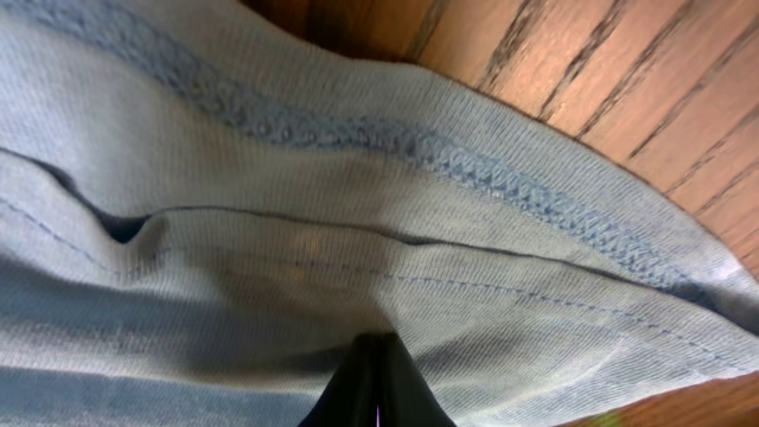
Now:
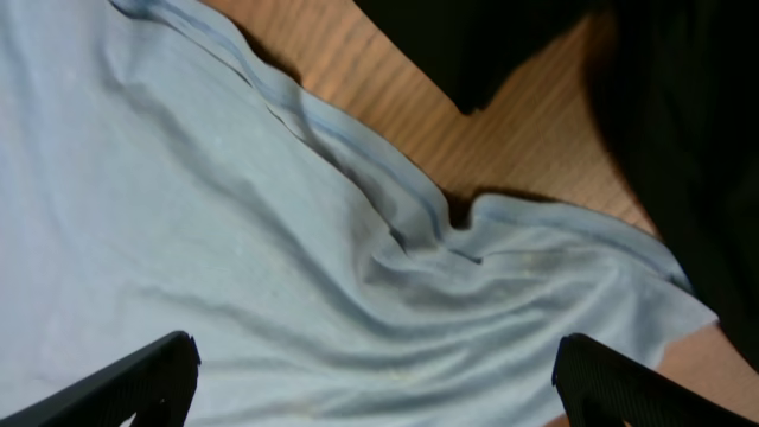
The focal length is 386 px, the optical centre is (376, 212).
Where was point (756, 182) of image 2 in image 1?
out of view
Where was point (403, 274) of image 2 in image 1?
out of view
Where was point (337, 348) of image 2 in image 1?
out of view
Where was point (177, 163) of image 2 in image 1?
out of view
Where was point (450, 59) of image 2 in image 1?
out of view
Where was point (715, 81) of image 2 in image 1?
out of view
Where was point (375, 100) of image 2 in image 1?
out of view
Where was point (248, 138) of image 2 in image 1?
out of view
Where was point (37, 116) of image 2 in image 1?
out of view
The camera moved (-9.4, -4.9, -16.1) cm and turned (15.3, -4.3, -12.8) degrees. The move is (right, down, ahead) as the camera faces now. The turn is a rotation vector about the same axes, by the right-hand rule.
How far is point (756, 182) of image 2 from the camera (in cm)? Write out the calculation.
In image 1: out of view, so can't triangulate
Depth by eye ≈ 16.4 cm
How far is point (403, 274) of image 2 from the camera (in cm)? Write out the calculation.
In image 1: out of view, so can't triangulate
Depth by eye ≈ 22.3 cm
